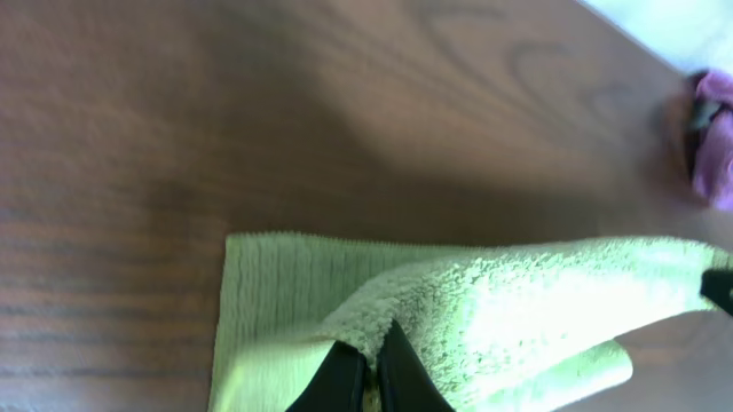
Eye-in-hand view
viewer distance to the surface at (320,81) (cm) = 19.9
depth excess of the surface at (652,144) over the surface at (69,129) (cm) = 27.4
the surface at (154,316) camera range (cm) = 14.7
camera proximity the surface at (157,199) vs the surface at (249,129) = surface at (157,199)
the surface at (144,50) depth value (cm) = 15.7
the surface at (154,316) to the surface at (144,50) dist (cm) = 11.1
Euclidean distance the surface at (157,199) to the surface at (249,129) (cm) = 5.1
